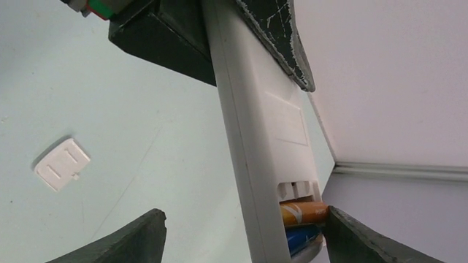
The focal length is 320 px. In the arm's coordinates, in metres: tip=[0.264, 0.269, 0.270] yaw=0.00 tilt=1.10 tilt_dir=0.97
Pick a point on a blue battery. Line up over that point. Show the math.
Blue battery: at (302, 234)
Spot straight below the gripper: (243, 212)
Offset right in the image ≈ -0.003 m
Offset up in the image ≈ -0.004 m
Image right, in the arm's axes = (cos(yaw), sin(yaw)) = (cos(0.00), sin(0.00)) = (1.000, 0.000)
Image up, in the arm's axes = (-sin(yaw), cos(yaw)) = (0.000, 1.000)
Move = offset right · image right + offset up · image up = -0.003 · (1.000, 0.000) + (-0.004) · (0.000, 1.000) = (-0.003, -0.004) m
Goal = tip + move = (0.264, 0.269) + (-0.003, -0.004) = (0.261, 0.265) m
Length of the move = √((-0.003)² + (-0.004)²) = 0.005 m
Lined up already (within 0.02 m)? 0.005 < 0.02, so yes
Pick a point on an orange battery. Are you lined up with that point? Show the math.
Orange battery: at (300, 212)
Spot straight below the gripper: (243, 212)
Offset right in the image ≈ -0.005 m (measured in the arm's xy plane; from this camera angle, the point appears right of the landing spot)
Offset up in the image ≈ 0.005 m
Image right, in the arm's axes = (cos(yaw), sin(yaw)) = (cos(0.00), sin(0.00)) = (1.000, 0.000)
Image up, in the arm's axes = (-sin(yaw), cos(yaw)) = (0.000, 1.000)
Move = offset right · image right + offset up · image up = -0.005 · (1.000, 0.000) + 0.005 · (0.000, 1.000) = (-0.005, 0.005) m
Goal = tip + move = (0.264, 0.269) + (-0.005, 0.005) = (0.259, 0.274) m
Length of the move = √((-0.005)² + 0.005²) = 0.007 m
Lined up (within 0.02 m)? 0.007 < 0.02, so yes
